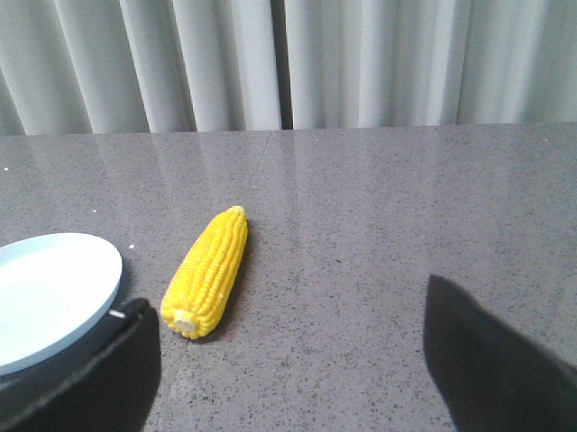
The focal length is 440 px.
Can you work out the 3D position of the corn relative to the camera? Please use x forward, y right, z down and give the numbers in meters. 0.358, -0.073, 0.075
